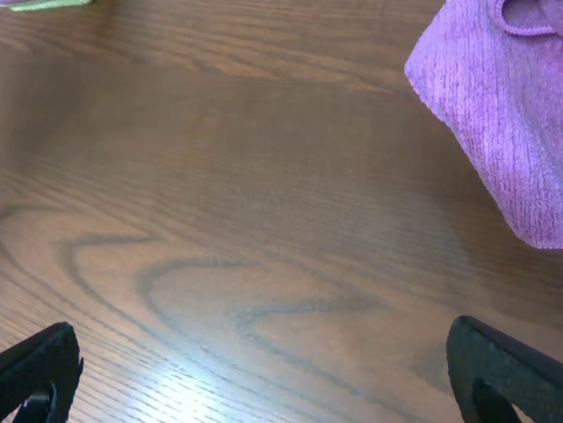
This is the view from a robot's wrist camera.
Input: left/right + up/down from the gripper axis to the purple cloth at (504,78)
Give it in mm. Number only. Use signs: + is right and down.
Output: (164, -47)
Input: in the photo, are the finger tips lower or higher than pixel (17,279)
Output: lower
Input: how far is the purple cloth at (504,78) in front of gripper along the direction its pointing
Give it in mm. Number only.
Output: 192
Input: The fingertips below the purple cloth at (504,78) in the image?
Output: yes
